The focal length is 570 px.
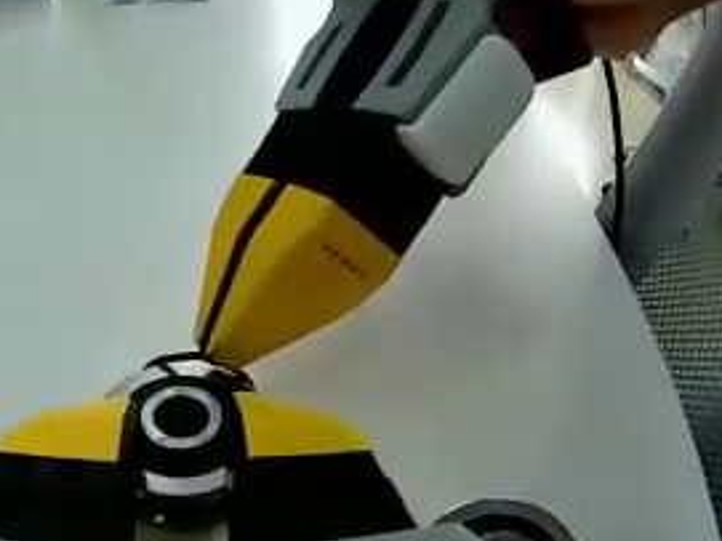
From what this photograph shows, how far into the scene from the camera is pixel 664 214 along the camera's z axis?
0.833 feet

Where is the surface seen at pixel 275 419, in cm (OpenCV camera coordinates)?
(-1.5, 2.9, 10.7)

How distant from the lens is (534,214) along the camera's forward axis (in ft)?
0.875

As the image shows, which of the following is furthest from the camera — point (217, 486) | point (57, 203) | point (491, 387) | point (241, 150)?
point (241, 150)

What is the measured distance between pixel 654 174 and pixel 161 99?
0.296 meters

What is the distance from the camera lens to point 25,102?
1.002 feet

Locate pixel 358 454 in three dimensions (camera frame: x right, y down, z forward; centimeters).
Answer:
(0.1, 3.3, 9.8)

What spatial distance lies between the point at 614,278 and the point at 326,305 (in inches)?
6.22

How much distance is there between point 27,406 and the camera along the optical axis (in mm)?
136

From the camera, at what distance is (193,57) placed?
411 mm

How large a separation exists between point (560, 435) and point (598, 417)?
0.055 ft

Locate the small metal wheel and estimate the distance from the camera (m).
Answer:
(177, 438), 0.112 m

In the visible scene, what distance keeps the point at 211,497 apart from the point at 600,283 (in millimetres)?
179

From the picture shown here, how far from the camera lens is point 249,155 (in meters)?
0.280

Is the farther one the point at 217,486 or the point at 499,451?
the point at 499,451

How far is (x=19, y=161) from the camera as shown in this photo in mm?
245

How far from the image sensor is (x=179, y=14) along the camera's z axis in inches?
21.32

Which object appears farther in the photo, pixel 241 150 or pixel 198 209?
pixel 241 150
